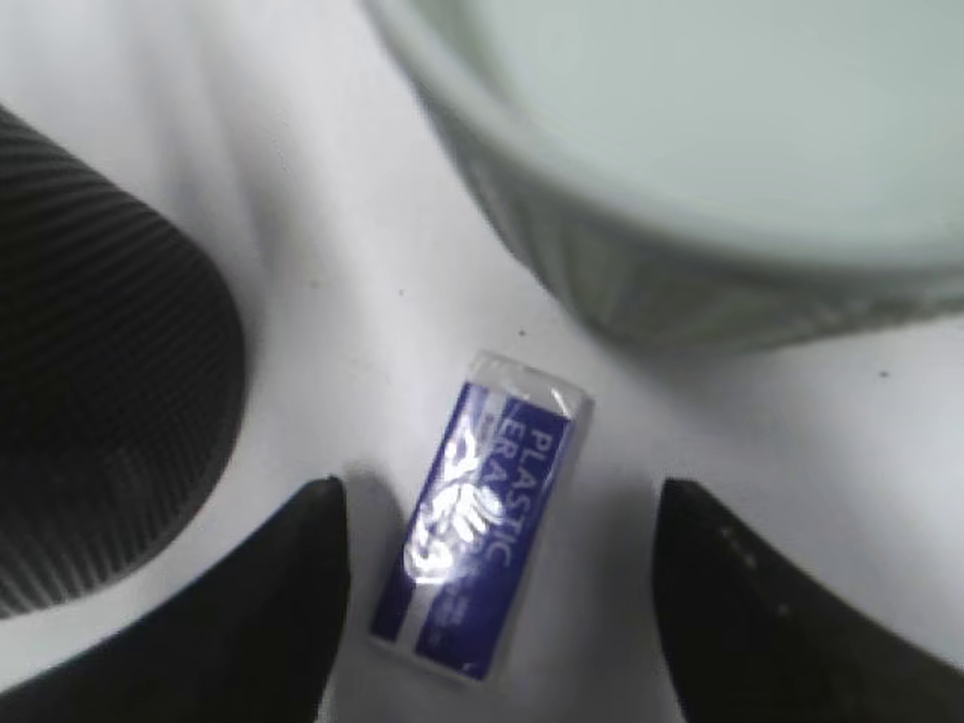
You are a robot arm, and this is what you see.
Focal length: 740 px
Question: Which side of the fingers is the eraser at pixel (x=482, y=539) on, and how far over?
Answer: 0.2 cm to the left, approximately.

